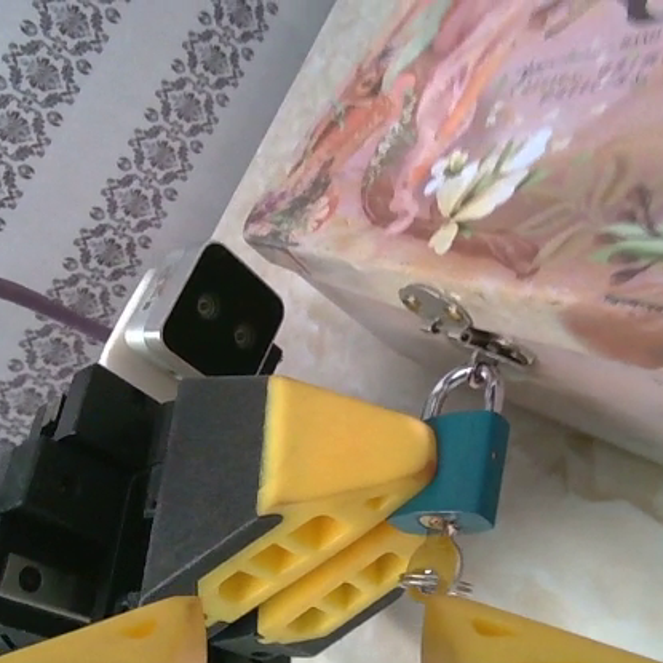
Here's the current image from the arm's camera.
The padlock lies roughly 5.3 cm from the fingertips.
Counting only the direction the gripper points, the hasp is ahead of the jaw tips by 6.4 cm.
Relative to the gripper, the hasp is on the right.
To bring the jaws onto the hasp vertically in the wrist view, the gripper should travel 2.4 cm up.
